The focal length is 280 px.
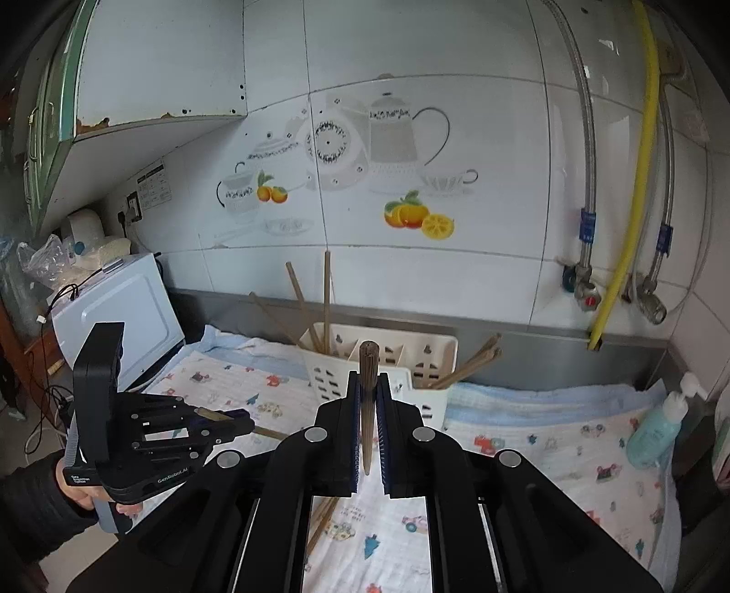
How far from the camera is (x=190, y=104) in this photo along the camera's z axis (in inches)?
9.96

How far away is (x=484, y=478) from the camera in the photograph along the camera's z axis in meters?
0.064

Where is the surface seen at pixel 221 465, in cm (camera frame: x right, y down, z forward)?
(-3.9, 4.2, 6.1)

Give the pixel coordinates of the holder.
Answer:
(388, 361)

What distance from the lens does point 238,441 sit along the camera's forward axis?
0.375 meters

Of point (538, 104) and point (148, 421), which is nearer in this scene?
point (148, 421)

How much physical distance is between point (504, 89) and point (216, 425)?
48.2cm

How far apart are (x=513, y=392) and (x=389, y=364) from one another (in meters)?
0.228

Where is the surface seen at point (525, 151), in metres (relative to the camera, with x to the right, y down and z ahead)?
(0.205, -0.202, 0.272)

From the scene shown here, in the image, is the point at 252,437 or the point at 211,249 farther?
the point at 211,249

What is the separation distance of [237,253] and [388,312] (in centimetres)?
32.6

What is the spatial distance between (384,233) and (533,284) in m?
0.233

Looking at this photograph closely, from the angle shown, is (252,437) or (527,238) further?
(252,437)

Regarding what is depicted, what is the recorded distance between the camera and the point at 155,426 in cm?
17.9

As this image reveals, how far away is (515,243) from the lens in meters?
0.338

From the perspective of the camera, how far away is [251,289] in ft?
1.823

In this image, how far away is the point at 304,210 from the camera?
1.394 ft

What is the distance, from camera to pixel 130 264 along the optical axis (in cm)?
45.7
